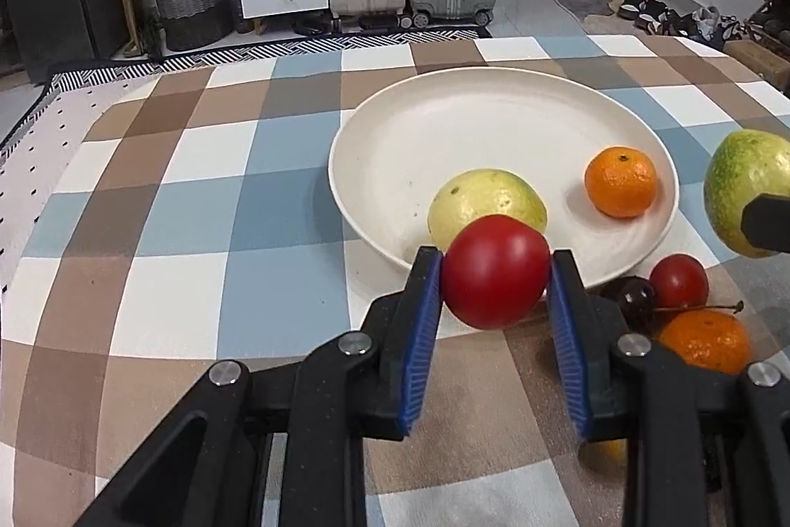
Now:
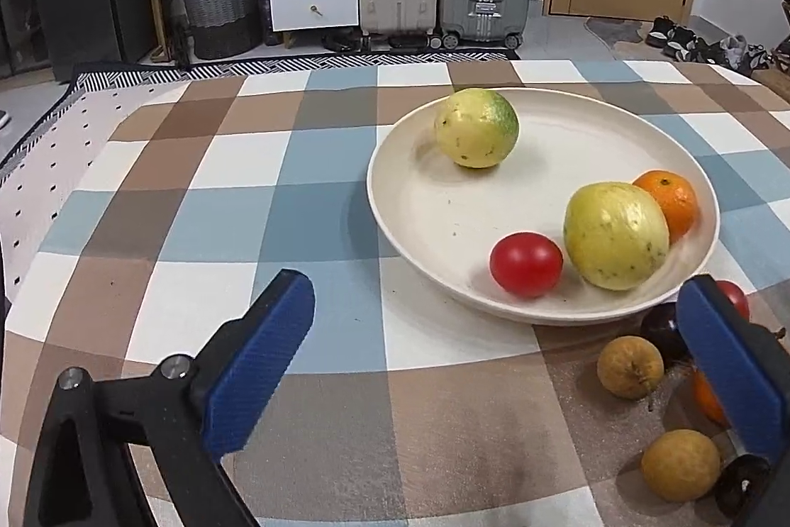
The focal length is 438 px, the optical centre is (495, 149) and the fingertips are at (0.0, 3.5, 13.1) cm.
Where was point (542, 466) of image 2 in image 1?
[504, 440]
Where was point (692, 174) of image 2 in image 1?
[652, 149]
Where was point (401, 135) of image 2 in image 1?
[361, 120]
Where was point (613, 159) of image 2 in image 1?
[574, 135]
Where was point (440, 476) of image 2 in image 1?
[405, 452]
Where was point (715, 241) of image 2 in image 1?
[673, 215]
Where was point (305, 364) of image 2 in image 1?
[275, 347]
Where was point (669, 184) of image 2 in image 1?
[628, 159]
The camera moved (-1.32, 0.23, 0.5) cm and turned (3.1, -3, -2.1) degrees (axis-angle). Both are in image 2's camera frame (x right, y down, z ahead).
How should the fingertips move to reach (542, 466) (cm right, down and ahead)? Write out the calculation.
In image 1: (504, 440)
Lens distortion: too large to triangulate
Estimated depth ≈ 15.8 cm
Right of the camera ≈ 2.1 cm
Down from the camera ≈ 14.3 cm
Offset = (right, down, depth) - fingertips = (2.1, 14.3, 15.8) - (0.0, 3.5, 13.1) = (2.1, 10.8, 2.7) cm
Between the fingers? no
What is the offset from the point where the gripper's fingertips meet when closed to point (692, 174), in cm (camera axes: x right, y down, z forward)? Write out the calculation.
In image 1: (652, 149)
Lens distortion: too large to triangulate
Estimated depth ≈ 30.8 cm
Right of the camera ≈ 14.9 cm
Down from the camera ≈ 1.9 cm
Offset = (right, down, depth) - fingertips = (14.9, 1.9, 30.8) - (0.0, 3.5, 13.1) = (14.9, -1.6, 17.7) cm
Between the fingers? no
